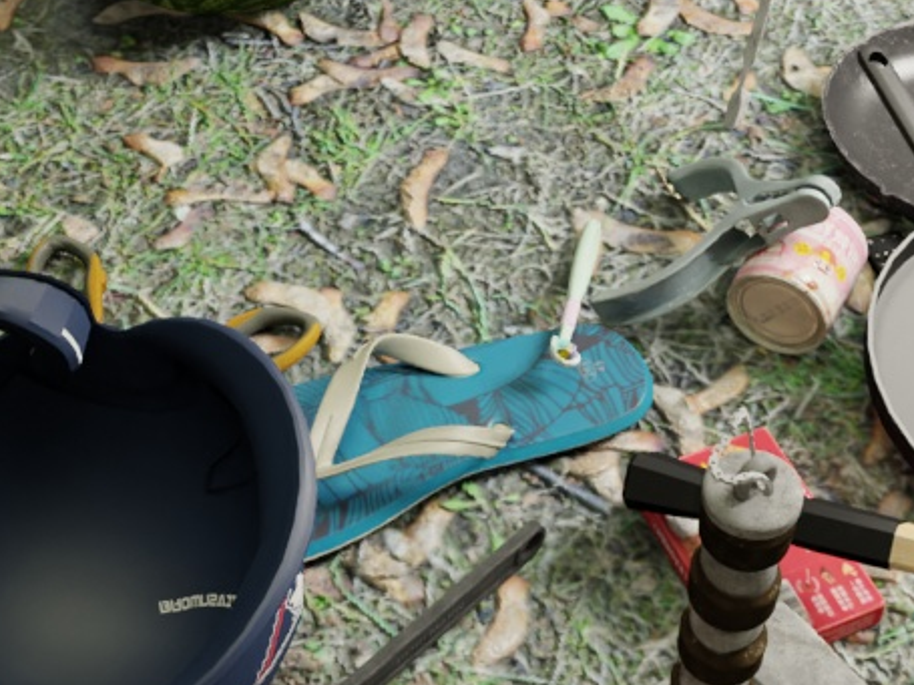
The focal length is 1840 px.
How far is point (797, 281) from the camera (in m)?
1.097
